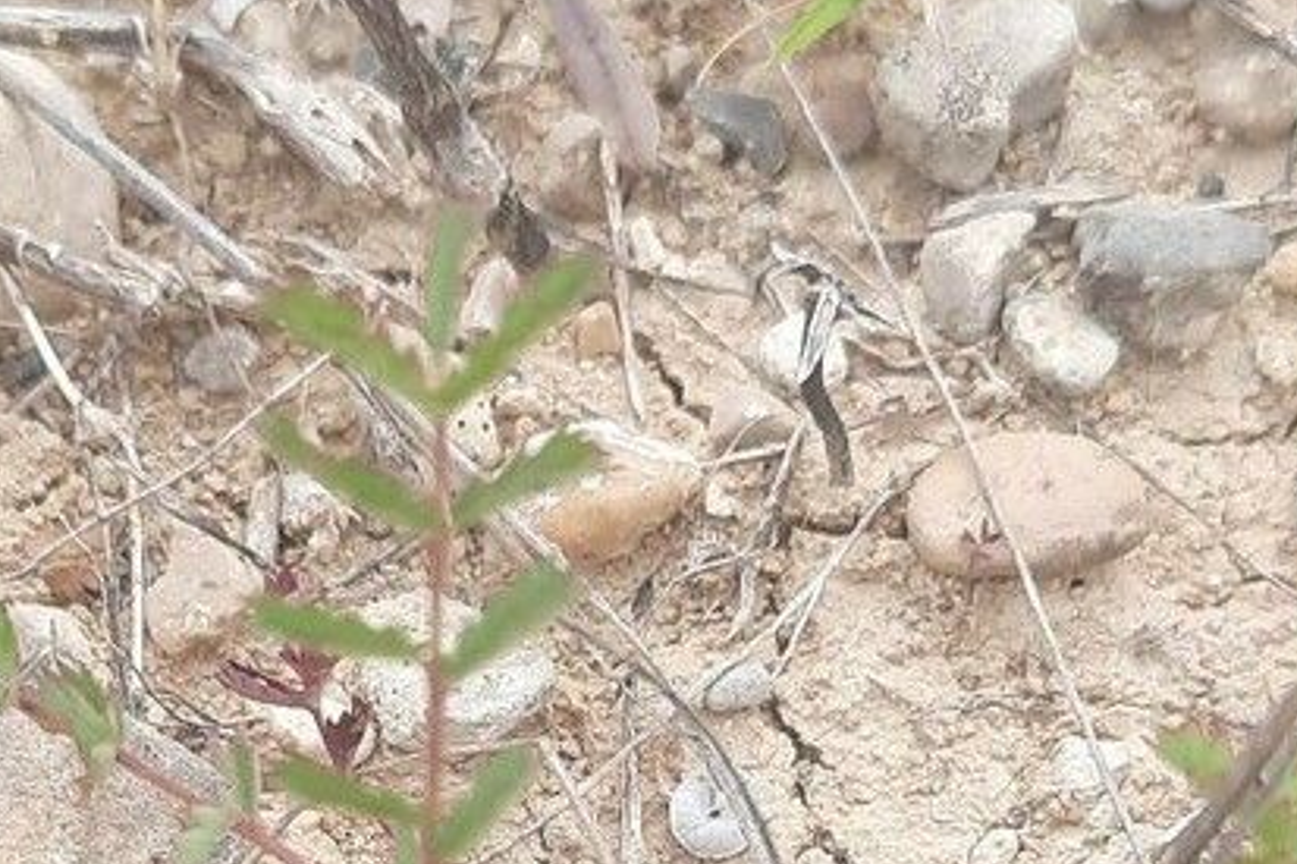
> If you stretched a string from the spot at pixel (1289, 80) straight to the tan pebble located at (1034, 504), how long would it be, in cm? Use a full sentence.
Taking depth into account, the spot at pixel (1289, 80) and the tan pebble located at (1034, 504) are 8 centimetres apart.
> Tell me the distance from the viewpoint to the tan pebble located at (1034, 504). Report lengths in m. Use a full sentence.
Along the camera's viewing axis, the tan pebble located at (1034, 504) is 0.40 metres out.
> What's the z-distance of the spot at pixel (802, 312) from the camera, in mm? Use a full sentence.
The spot at pixel (802, 312) sits 432 millimetres from the camera.
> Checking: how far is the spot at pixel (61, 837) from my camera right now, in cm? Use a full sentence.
Looking through the camera, the spot at pixel (61, 837) is about 37 centimetres away.
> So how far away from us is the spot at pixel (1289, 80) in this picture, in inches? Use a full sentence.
From the viewpoint of this photo, the spot at pixel (1289, 80) is 17 inches away.
